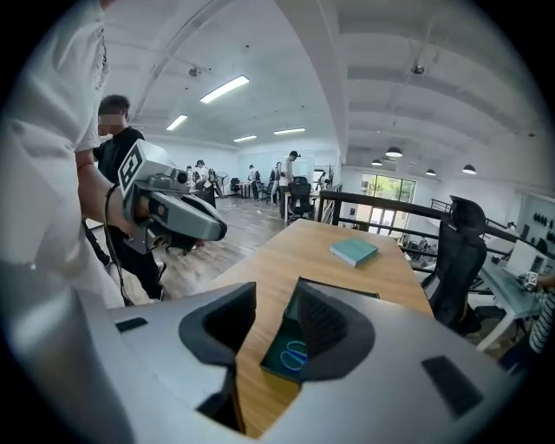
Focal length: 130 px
Measured from the camera, the surface at column 356, row 124 is 11.2 ft away.
Measured from the camera, the surface at column 273, row 99 is 10.3 ft away.
Measured from the camera, the surface at column 361, row 261 is 1.8 ft away.
Measured from the camera, the surface at column 284, row 212 is 11.0 ft away.
Measured from the camera, the surface at column 361, row 286 is 1.4 ft away.
Measured from the camera, the surface at column 296, row 168 is 17.3 ft away.
The surface at column 267, row 199 lies at roughly 19.5 ft from the camera.
The actual distance between the surface at column 361, row 261 and the surface at column 284, row 212 is close to 9.3 ft.
